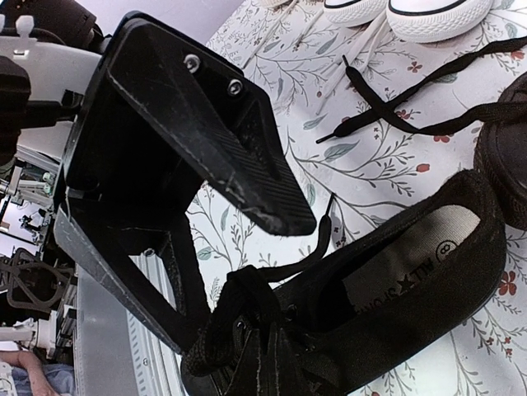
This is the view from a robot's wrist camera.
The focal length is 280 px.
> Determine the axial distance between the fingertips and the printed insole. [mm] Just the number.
45
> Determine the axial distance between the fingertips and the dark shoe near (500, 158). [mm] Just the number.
30
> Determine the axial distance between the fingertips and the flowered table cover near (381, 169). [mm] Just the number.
114
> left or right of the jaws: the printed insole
right
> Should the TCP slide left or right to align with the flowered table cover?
right
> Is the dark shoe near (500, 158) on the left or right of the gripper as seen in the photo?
right
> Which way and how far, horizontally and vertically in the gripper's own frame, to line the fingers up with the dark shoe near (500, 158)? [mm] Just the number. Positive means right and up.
(104, 62)
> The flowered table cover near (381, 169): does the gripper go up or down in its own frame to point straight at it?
up
